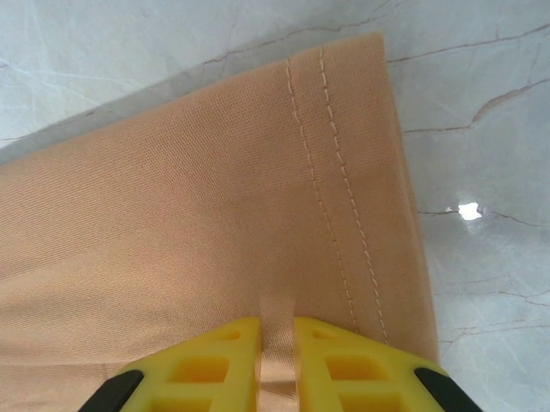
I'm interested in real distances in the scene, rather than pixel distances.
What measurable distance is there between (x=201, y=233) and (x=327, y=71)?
4.9cm

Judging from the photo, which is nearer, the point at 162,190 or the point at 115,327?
the point at 162,190

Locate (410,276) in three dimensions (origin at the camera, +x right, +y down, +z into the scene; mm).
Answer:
(35, 17, 84)

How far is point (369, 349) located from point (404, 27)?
66 millimetres

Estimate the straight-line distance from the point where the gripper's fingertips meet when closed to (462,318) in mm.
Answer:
52

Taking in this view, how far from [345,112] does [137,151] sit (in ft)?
0.161

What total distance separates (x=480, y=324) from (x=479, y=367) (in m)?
0.017

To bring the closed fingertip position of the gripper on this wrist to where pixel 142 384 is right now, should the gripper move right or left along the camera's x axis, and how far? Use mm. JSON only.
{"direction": "left", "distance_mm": 25}

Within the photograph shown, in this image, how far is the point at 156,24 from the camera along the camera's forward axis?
74mm

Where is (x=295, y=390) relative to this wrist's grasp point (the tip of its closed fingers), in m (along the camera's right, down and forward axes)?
(0.006, 0.020, 0.009)

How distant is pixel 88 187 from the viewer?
0.087 meters

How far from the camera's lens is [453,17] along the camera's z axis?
0.064 metres

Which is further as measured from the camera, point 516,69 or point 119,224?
point 119,224

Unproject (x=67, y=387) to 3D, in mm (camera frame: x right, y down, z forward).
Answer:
(-75, 67, 123)

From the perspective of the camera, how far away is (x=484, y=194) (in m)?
0.078

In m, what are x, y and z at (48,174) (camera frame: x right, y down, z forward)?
(-0.058, -0.008, 0.087)

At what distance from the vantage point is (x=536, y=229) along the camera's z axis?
7.9 cm

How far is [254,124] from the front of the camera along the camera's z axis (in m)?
0.074

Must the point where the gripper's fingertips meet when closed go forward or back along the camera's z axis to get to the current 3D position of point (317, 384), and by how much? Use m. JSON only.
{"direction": "back", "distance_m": 0.034}

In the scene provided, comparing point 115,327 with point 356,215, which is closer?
point 356,215

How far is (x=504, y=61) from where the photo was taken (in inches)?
2.59

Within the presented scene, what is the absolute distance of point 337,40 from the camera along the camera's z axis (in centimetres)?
6.7

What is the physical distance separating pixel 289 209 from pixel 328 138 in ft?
0.063

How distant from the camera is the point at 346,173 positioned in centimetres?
7.6

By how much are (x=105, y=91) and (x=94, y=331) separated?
7.4 cm
